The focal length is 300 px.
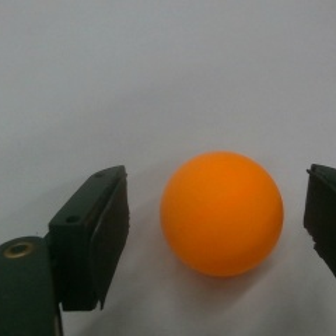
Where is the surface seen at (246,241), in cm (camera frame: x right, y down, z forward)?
(2.3, 2.1, 8.6)

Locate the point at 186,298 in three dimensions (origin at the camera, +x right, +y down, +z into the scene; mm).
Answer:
(7, 45, 104)

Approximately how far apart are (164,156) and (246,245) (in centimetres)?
6.2

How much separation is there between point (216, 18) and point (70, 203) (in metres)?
0.174

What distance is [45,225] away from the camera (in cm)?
11.5

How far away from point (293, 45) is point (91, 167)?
15.2 centimetres

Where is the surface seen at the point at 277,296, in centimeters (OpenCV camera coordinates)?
(4.0, 4.6, 10.7)

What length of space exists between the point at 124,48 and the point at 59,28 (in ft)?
0.129

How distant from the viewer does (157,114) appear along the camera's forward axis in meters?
0.149

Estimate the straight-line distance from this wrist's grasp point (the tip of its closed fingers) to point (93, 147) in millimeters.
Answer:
57

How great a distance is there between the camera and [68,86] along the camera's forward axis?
154mm

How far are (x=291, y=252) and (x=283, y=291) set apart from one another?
0.052 ft

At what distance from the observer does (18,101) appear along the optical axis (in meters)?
0.146

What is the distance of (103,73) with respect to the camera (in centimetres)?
16.2

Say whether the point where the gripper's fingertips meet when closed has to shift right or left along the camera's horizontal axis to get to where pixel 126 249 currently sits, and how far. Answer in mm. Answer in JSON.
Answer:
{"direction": "left", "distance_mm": 32}

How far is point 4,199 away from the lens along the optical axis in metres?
0.119

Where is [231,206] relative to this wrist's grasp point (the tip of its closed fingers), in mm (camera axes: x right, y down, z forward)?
(1, 3, -28)

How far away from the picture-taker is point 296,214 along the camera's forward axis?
125 mm

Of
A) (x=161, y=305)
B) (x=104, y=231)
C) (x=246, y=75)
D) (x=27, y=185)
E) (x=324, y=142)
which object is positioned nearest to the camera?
(x=104, y=231)

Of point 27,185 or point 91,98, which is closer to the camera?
point 27,185

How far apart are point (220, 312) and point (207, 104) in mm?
98

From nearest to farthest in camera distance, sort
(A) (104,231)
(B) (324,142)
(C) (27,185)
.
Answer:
1. (A) (104,231)
2. (C) (27,185)
3. (B) (324,142)

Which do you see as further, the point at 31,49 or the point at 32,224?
the point at 31,49

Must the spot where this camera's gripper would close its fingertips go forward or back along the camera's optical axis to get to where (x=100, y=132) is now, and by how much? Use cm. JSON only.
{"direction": "forward", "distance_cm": 2.8}

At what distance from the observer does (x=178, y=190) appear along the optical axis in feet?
0.299

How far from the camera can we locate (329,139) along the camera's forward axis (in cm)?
15.0

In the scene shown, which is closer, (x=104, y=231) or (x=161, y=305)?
(x=104, y=231)
